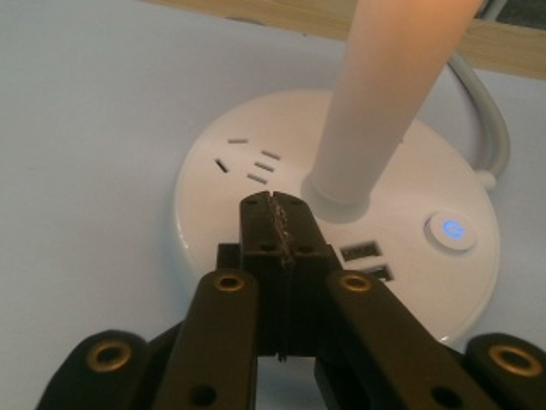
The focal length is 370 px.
Prompt: Going by the photo, to move the round button at (447,228) to where the white round-based desk lamp at (338,149) is, would you go right or left?
a. right
b. left
Response: b

Prompt: Based on the image, is the round button at (447,228) less than 2.9 centimeters across?
a. Yes
b. No
Response: a

Prompt: In the camera image, is the round button at (447,228) up or down from the white round-based desk lamp at (338,149)?
a. down
b. up
Response: a

